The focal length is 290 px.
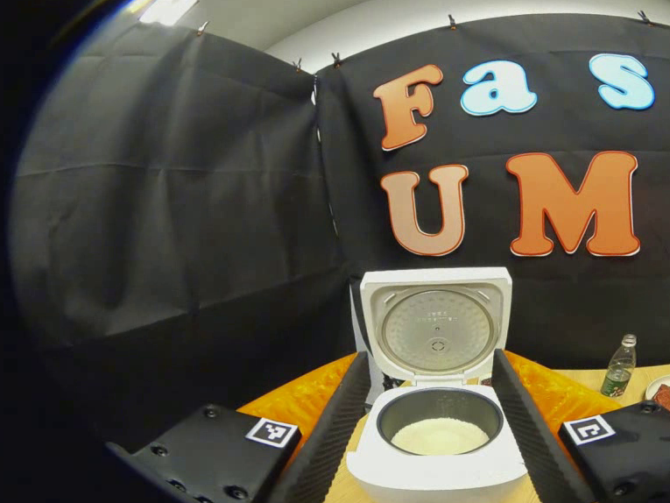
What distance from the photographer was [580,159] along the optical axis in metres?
0.461

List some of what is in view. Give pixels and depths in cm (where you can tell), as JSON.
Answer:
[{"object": "bottle", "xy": [620, 366], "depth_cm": 28.5}, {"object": "white rice cooker", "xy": [437, 471]}]

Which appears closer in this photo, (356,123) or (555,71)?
(555,71)

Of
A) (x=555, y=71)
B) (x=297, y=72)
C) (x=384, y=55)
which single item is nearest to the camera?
(x=555, y=71)

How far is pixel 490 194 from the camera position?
27.23 inches

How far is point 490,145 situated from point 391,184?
0.403 metres

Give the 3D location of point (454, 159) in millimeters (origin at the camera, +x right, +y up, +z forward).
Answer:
(354, 330, 767)

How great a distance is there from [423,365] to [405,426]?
163 mm

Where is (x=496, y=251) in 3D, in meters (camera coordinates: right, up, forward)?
(0.461, 0.000, 0.711)

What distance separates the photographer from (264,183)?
3.038 ft

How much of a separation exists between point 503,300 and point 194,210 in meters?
0.760

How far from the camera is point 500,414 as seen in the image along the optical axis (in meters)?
0.324

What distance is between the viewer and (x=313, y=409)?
0.324ft

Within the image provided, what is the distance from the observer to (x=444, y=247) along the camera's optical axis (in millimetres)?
857

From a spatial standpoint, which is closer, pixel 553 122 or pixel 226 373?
pixel 553 122

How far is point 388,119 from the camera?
0.952 m

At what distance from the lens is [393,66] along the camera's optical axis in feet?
2.946

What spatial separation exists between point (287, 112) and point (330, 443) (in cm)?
126.2
